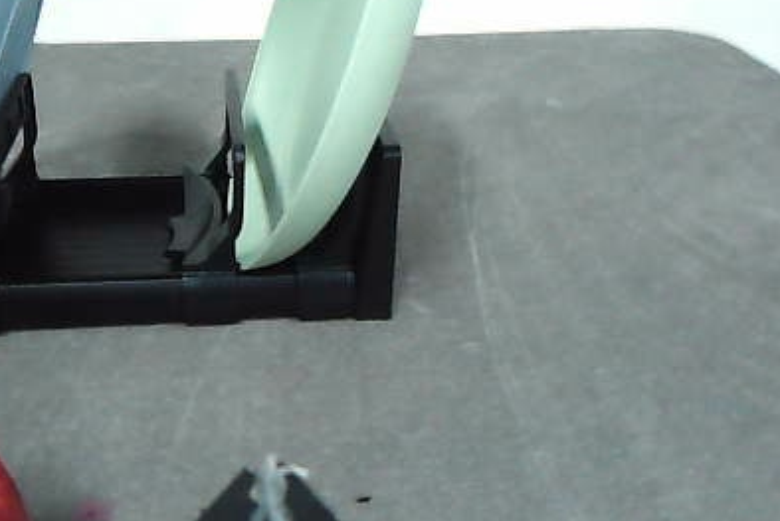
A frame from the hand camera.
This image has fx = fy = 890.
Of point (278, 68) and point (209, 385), point (278, 68) is higher.
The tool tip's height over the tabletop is 12.0 centimeters.
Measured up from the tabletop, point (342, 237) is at 3.2 centimeters.
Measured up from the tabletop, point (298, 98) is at 5.6 centimeters.
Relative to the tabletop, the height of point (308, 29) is 8.5 centimeters.
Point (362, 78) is 11.6 centimeters above the tabletop.
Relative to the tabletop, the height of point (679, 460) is 0.0 centimeters.
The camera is 21.6 centimeters above the tabletop.
